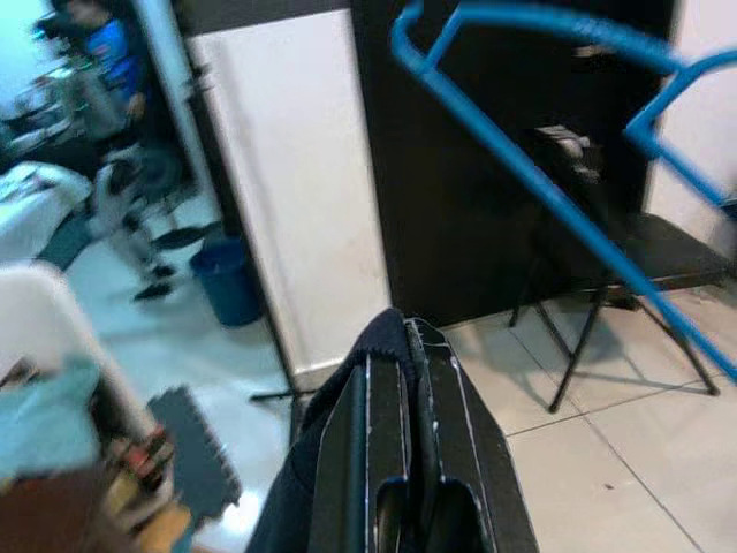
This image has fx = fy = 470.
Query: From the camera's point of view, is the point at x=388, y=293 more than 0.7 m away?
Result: yes
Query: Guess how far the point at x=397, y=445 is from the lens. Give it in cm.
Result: 6.8 cm
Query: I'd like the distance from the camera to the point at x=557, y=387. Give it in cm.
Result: 108.4 cm
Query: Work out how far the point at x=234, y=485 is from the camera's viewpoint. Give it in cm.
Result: 104.7 cm
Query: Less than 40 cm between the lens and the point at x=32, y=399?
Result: no
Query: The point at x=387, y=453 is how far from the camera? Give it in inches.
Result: 2.6 in
